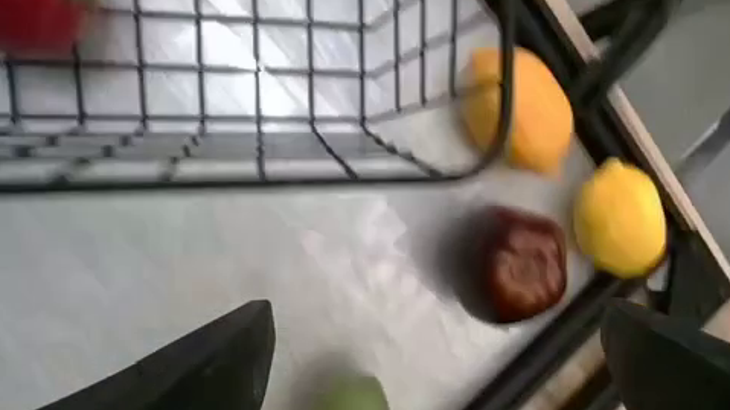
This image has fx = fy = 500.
1. If the red pepper @ x=16, y=5 were shoved to the left across the picture, would it head toward the middle or the edge?
the edge
2. Trimming a strip off just one side edge, which side, right or left, would you crop to cut out the red pepper @ x=16, y=5 but keep the round yellow fruit @ x=619, y=214?
left
3. If the round yellow fruit @ x=619, y=214 were perfectly sharp in this shot, would any blur on the red pepper @ x=16, y=5 come from it being behind the focus or in front of the focus?
in front of the focus
4. Scanning the photo from top to bottom, do you reach the red pepper @ x=16, y=5 after the round yellow fruit @ x=619, y=214?
no
